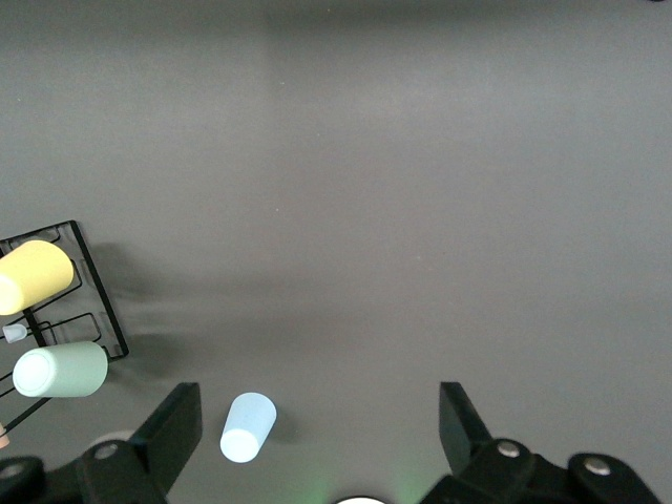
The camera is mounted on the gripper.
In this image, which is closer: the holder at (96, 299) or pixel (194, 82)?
pixel (194, 82)
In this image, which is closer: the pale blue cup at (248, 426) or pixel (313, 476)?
the pale blue cup at (248, 426)
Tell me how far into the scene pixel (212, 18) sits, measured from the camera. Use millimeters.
526 millimeters
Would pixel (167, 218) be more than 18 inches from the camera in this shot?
yes
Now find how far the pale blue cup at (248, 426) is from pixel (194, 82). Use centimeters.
49.0 centimeters
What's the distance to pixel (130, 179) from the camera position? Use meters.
0.581 meters
